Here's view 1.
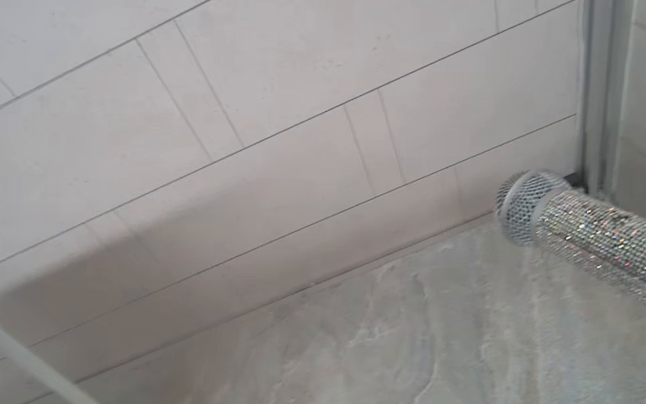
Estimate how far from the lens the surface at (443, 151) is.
51.5 centimeters.
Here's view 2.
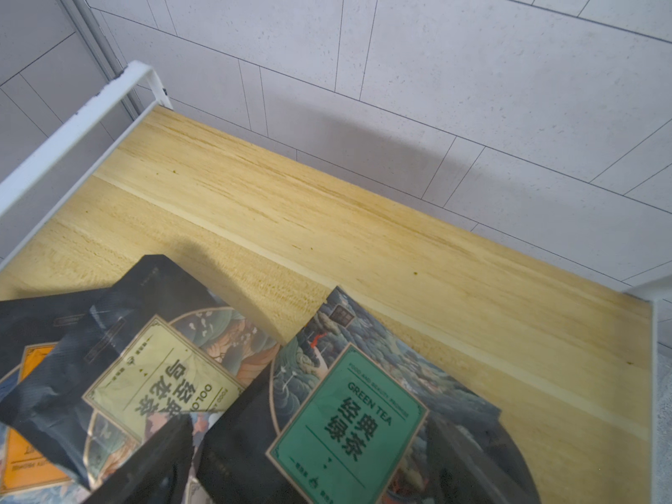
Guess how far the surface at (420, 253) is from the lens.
14.7 centimeters.
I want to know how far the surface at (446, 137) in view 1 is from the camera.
50.5 centimeters.
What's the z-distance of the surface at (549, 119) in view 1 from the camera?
51.1 centimeters.
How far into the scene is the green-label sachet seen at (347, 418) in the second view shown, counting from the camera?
10.1 centimeters.
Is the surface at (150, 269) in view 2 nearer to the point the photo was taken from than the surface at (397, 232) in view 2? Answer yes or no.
Yes.
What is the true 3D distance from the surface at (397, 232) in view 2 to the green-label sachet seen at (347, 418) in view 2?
8.6 centimeters.
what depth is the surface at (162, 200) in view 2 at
14.4 centimeters.
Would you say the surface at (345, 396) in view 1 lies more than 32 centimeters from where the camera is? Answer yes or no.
Yes.
